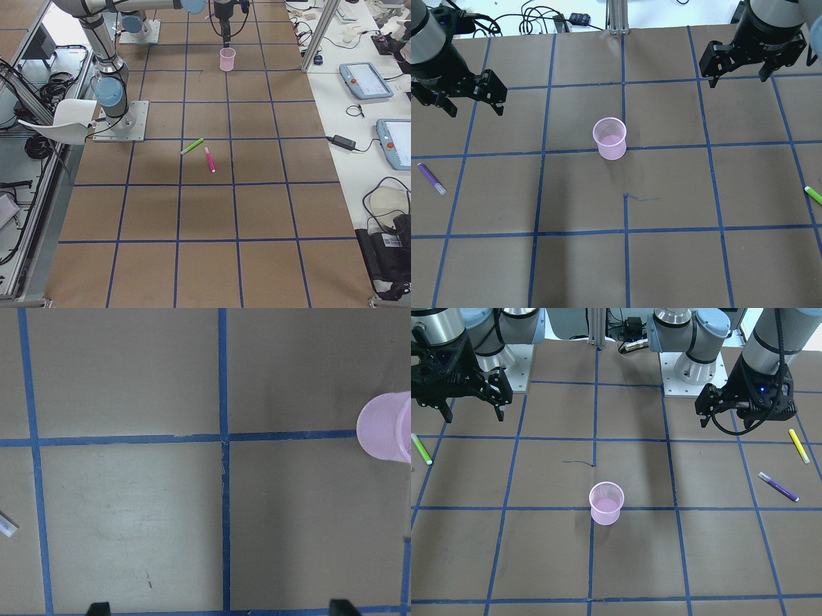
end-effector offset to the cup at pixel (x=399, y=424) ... Right by 0.189 m, then up by 0.090 m, then forward by 0.199 m.
